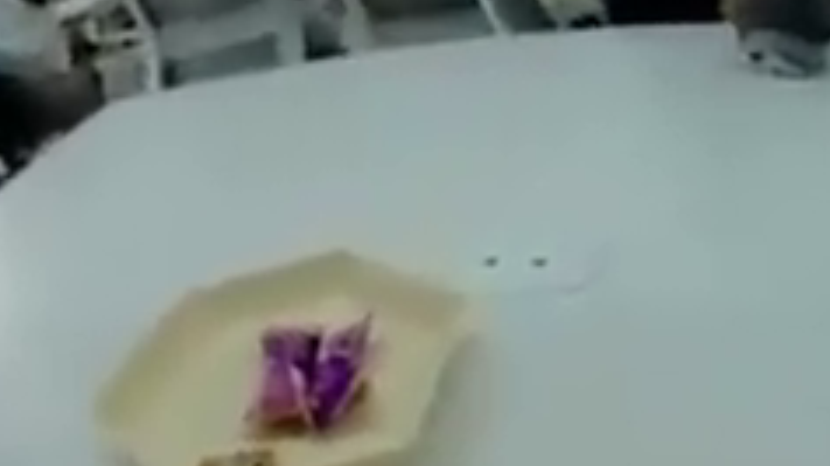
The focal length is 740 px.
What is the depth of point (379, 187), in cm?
63.9
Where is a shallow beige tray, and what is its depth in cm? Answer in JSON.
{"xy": [176, 404], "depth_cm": 44.2}
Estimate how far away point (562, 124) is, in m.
0.663
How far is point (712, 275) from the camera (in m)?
0.421
